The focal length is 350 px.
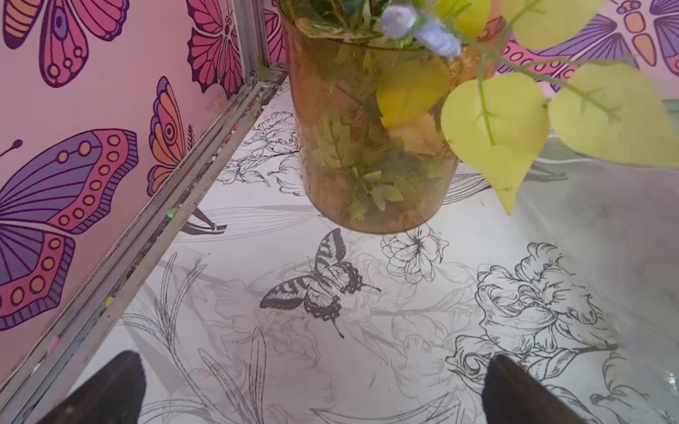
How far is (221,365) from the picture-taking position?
24.4 cm

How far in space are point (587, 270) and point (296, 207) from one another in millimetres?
243

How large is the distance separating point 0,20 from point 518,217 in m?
0.423

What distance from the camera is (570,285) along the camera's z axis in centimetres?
28.6

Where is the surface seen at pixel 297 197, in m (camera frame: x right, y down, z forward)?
(-0.043, -0.015, 0.338)

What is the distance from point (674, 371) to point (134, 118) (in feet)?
1.547

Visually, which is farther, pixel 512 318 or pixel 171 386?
pixel 512 318

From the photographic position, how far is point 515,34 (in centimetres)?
14.4

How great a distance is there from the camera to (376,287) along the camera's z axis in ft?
0.922

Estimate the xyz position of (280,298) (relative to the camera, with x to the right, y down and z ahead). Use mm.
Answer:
(-47, 61, 274)

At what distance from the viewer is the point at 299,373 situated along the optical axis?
0.242m

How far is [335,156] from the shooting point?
26.2 cm

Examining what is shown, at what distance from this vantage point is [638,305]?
0.911 ft

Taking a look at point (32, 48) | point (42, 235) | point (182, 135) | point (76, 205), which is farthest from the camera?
point (182, 135)

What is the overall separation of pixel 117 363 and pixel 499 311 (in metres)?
0.255

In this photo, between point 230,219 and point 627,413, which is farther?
point 230,219

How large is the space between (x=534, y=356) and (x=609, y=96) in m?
0.181

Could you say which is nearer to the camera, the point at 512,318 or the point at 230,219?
the point at 512,318

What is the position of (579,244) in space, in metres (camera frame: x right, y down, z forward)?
(0.199, 0.023, 0.310)

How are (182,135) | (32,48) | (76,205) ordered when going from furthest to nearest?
(182,135)
(76,205)
(32,48)

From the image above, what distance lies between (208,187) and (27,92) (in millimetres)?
159

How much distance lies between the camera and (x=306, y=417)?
228 millimetres

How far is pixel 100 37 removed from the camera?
277 mm
